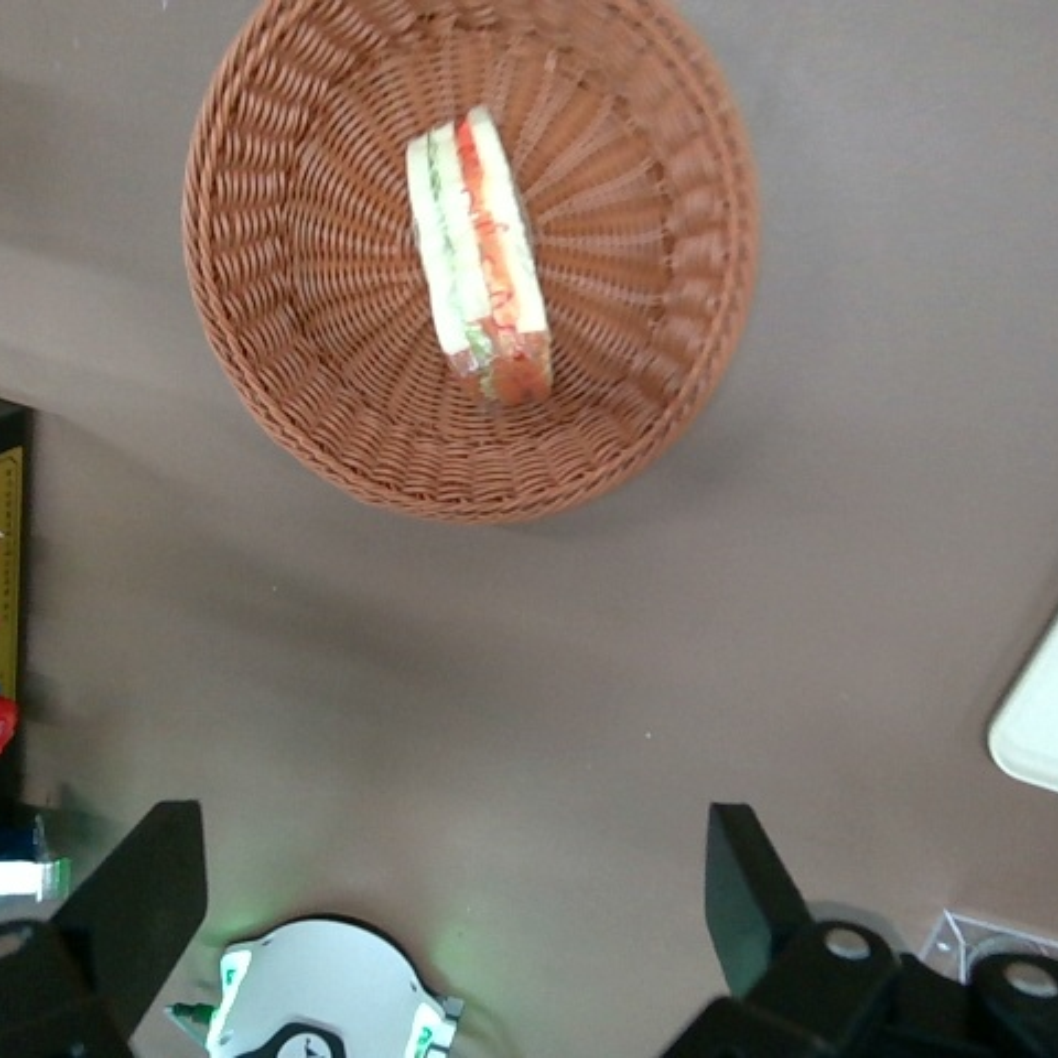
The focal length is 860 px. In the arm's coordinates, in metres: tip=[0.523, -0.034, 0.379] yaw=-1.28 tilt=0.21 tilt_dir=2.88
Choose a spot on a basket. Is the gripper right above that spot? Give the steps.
Basket: at (303, 397)
Where the gripper would land: (568, 423)
Error right in the image ≈ -0.150 m
Error up in the image ≈ 0.018 m
Image right, in the arm's axes = (cos(yaw), sin(yaw)) = (cos(-1.28), sin(-1.28)) = (0.287, -0.958)
Image up, in the arm's axes = (-sin(yaw), cos(yaw)) = (0.958, 0.287)
Move = error right · image right + error up · image up = -0.150 · (0.287, -0.958) + 0.018 · (0.958, 0.287) = (-0.026, 0.149) m
New position = tip + move = (0.523, -0.034) + (-0.026, 0.149) = (0.497, 0.115) m
Distance to move = √((-0.026)² + 0.149²) = 0.151 m
Lined up (within 0.02 m)? 0.151 ≥ 0.02, so no
